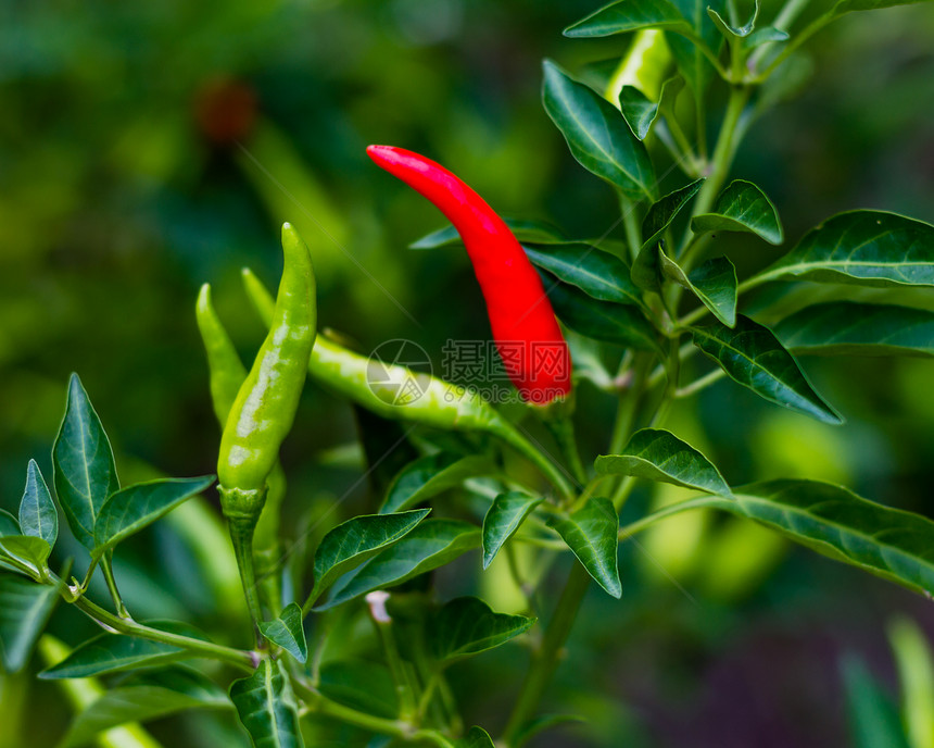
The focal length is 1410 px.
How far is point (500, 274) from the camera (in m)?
0.219
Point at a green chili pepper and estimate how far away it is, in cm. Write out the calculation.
Position in the image: (266, 407)
Edge pixels: (253, 615), (299, 237)
Span in pixels = √((299 − 253)² + (615 − 237)²) = 381 px
True span ≈ 5.6 cm
Distance = focal length × true span ÷ span in pixels = 1410 × 5.6 ÷ 381 = 20.7 cm
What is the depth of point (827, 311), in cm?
22.4
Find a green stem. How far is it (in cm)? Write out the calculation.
Position in the image: (168, 637)
Edge pixels: (53, 578), (255, 665)
Span in pixels = √((255 − 53)² + (665 − 578)²) = 220 px
True span ≈ 3.2 cm
Distance = focal length × true span ÷ span in pixels = 1410 × 3.2 ÷ 220 = 20.5 cm
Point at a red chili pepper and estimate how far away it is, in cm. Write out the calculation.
Position in the image: (494, 276)
Edge pixels: (401, 148), (566, 394)
Span in pixels = √((566 − 401)² + (394 − 148)²) = 296 px
True span ≈ 4.6 cm
Distance = focal length × true span ÷ span in pixels = 1410 × 4.6 ÷ 296 = 21.9 cm
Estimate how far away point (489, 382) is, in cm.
25.2
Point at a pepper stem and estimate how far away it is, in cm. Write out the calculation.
Position in the image: (243, 543)
Edge pixels: (238, 488), (259, 646)
Span in pixels = √((259 − 238)² + (646 − 488)²) = 159 px
True span ≈ 2.4 cm
Distance = focal length × true span ÷ span in pixels = 1410 × 2.4 ÷ 159 = 21.3 cm
